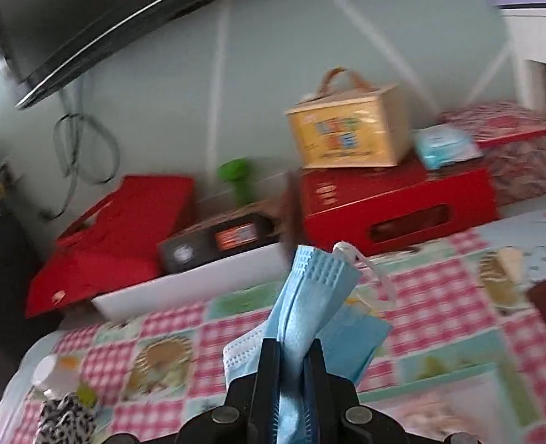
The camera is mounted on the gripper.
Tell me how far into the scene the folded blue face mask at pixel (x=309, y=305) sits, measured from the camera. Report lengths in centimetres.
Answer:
About 11.1 centimetres from the camera.
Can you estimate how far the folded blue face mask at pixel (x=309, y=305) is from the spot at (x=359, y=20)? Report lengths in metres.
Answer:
I'd say 0.697 metres.
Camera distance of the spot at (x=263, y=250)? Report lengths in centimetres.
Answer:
It's about 52.9 centimetres away.
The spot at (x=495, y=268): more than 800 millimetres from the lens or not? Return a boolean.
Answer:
false
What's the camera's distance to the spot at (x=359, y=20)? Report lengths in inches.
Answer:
Maybe 24.1 inches.
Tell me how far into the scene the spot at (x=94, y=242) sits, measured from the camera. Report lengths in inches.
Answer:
Maybe 23.6 inches.
